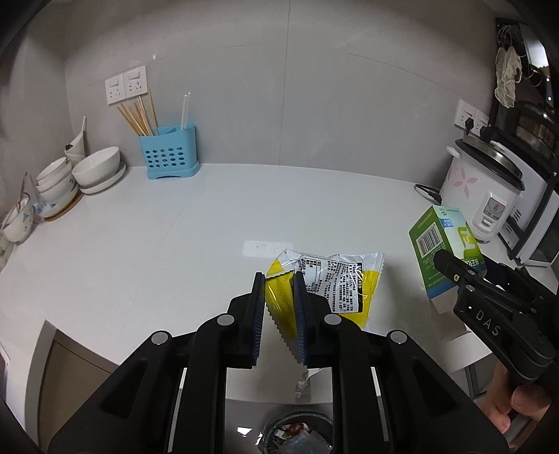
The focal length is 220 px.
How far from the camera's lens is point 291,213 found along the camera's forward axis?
0.425 meters

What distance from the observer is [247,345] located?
0.068 m

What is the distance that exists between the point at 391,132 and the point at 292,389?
1.996ft

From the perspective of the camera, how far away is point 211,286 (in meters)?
0.290

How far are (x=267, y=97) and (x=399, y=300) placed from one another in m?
0.512

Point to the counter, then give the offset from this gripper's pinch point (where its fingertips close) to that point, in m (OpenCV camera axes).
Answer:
[175, 251], offset (-0.174, 0.002, 0.205)

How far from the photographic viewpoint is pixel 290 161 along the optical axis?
57.2 cm

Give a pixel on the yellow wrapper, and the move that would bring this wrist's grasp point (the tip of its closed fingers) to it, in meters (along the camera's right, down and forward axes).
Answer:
[335, 283], offset (0.041, 0.003, 0.014)

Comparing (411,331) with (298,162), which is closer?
(411,331)

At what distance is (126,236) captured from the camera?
0.353 meters

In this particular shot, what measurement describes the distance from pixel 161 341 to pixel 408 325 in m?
0.311

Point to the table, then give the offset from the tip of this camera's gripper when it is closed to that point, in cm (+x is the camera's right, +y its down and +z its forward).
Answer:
[147,251], offset (-23.0, 0.4, 19.9)

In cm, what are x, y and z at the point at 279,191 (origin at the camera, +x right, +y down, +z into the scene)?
(0.5, -8.6, 48.3)

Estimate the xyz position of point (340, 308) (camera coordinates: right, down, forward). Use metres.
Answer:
(0.044, 0.055, 0.139)

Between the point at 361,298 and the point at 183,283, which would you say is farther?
the point at 183,283

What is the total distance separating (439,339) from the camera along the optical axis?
22.0 cm

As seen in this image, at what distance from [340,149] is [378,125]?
0.131 metres

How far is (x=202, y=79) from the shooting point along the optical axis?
0.419m

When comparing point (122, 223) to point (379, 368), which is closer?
point (379, 368)

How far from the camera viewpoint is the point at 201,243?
0.353 metres

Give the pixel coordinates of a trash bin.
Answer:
(297, 433)
